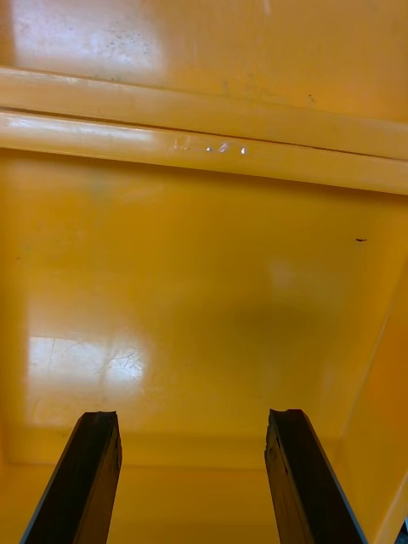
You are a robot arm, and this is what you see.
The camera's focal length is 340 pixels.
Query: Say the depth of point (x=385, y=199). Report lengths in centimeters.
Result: 22.3cm
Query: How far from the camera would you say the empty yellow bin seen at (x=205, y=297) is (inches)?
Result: 9.4in
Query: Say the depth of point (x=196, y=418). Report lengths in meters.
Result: 0.278m
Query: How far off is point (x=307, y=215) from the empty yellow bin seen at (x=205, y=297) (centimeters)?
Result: 9.0cm
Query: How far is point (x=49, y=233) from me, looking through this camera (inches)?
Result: 8.4in
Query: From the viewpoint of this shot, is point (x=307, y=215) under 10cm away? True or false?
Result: False
